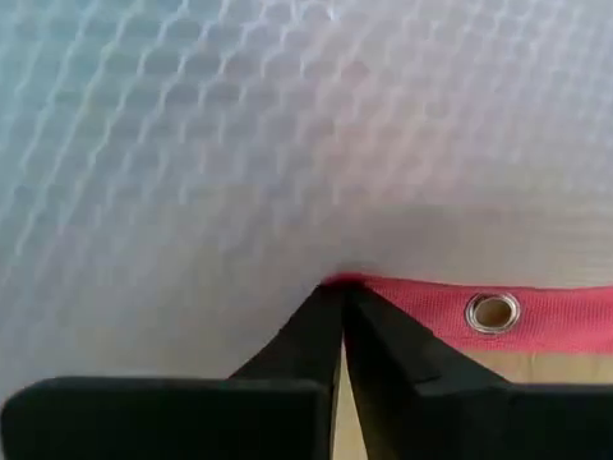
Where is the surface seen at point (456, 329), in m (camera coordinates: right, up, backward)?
(0.039, -0.026, -0.107)

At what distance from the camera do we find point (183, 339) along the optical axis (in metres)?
0.103

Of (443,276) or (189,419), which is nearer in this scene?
(189,419)

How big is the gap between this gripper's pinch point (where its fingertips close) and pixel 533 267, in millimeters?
52

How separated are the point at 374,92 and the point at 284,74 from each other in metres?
0.020

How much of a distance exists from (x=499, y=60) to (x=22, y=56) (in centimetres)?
10.6

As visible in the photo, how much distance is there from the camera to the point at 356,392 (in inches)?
3.60

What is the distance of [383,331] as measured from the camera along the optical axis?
0.077 metres

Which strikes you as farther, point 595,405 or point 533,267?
point 533,267

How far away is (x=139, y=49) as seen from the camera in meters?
0.085

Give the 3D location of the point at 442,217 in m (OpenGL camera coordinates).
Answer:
(0.033, 0.003, -0.101)

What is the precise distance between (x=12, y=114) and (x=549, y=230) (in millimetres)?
132

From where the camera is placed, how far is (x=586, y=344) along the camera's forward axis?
0.361 feet

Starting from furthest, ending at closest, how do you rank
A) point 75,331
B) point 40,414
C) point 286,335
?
point 75,331, point 286,335, point 40,414

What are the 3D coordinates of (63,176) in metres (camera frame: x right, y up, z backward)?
(-0.055, 0.012, -0.093)

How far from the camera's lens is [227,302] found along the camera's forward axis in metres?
0.101

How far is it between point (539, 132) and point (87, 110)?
106 millimetres

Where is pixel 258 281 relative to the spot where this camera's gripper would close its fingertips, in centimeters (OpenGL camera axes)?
(-2.1, 0.7, 0.8)

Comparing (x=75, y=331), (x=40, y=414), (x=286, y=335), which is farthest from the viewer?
(x=75, y=331)

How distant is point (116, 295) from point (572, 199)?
0.116 metres

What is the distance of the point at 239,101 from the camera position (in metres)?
0.089

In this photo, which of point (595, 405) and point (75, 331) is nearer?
point (595, 405)

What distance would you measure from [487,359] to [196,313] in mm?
76

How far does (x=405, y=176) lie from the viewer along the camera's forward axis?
0.097 meters

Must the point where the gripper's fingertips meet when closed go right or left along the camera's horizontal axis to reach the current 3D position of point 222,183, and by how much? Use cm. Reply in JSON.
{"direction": "left", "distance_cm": 2.8}

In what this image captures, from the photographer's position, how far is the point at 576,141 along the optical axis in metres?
0.103
